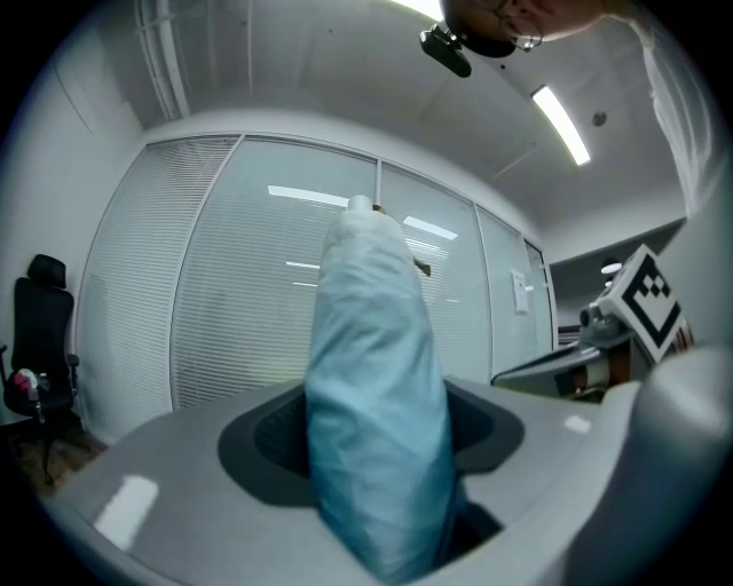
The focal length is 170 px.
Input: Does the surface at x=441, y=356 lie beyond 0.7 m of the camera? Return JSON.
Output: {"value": true}
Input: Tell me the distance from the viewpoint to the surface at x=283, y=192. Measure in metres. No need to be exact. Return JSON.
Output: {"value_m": 0.91}
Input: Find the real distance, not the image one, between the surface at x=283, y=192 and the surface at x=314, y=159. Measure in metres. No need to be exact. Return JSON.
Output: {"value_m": 0.39}
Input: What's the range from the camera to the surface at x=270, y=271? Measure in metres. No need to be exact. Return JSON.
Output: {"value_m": 0.82}
